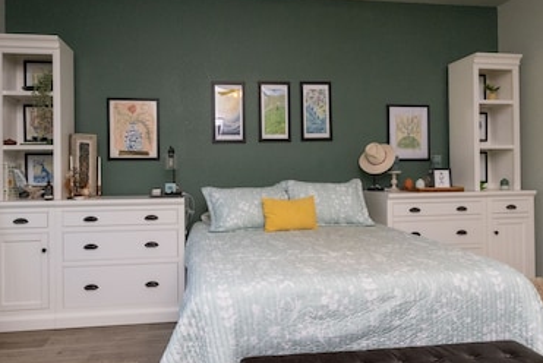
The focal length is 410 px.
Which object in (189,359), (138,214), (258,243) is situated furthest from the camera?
(138,214)

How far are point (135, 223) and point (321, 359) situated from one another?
6.07ft

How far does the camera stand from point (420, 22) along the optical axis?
386cm

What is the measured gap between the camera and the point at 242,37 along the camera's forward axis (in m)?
3.53

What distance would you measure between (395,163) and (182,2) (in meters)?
2.37

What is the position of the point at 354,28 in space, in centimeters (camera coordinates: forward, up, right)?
(374, 140, 75)

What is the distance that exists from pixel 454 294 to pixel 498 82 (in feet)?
9.48

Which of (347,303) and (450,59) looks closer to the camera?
(347,303)

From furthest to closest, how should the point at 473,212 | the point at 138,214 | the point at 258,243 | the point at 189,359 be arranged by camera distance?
the point at 473,212 > the point at 138,214 > the point at 258,243 > the point at 189,359

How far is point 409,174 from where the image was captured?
152 inches

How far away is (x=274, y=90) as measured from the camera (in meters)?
3.59

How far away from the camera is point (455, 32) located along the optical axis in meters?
3.95

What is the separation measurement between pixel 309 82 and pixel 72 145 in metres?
2.06

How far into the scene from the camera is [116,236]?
286cm

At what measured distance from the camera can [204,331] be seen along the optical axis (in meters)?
1.50

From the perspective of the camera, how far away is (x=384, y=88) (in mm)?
3806

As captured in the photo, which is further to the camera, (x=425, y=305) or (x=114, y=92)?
(x=114, y=92)

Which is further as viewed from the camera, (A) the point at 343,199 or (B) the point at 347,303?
(A) the point at 343,199

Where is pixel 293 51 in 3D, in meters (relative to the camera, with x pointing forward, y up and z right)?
(3.63, 1.16, 0.19)

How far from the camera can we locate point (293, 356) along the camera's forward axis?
1499 millimetres

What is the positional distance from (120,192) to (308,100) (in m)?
1.82

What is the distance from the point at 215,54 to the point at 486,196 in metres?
2.57

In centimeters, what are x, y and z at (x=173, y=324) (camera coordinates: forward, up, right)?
(293, -103, -72)
